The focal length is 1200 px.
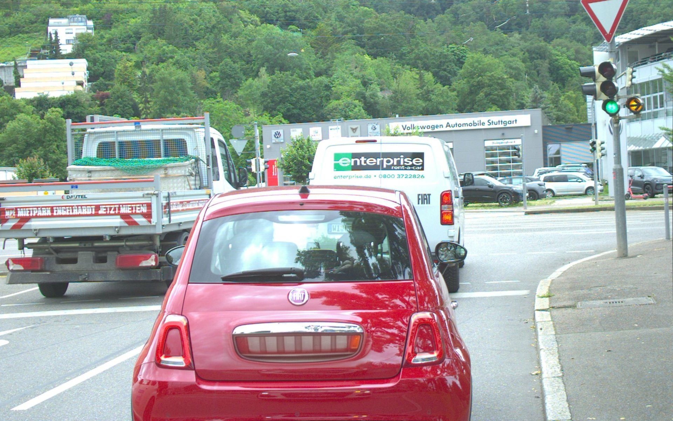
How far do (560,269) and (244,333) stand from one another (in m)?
13.4

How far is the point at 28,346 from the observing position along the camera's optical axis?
11.3 meters

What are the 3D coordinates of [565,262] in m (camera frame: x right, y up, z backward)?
(3.73, -0.89, -19.32)

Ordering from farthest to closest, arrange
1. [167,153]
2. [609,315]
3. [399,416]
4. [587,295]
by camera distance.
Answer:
1. [167,153]
2. [587,295]
3. [609,315]
4. [399,416]

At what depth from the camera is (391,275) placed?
593 centimetres

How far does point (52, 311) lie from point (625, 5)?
962cm

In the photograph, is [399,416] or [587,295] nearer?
[399,416]

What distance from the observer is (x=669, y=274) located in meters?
15.2

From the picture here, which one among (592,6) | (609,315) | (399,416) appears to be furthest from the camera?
(592,6)

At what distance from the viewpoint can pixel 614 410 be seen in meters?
7.48

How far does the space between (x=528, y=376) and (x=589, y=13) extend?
10.2 m

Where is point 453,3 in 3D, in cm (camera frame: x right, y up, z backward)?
(349, 591, -3531)

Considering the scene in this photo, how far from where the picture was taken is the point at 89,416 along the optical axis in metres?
7.93

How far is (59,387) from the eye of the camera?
9.09 metres

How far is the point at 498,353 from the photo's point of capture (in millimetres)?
10383

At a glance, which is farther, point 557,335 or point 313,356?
point 557,335

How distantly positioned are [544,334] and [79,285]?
5.95 meters

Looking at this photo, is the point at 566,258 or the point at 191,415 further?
the point at 566,258

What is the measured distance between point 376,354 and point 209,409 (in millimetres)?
758

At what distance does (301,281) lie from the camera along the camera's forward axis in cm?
603

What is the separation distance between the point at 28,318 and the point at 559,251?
421 inches

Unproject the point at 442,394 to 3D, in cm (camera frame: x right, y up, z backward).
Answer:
(47, -81, -520)

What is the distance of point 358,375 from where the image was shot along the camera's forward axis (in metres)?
5.30
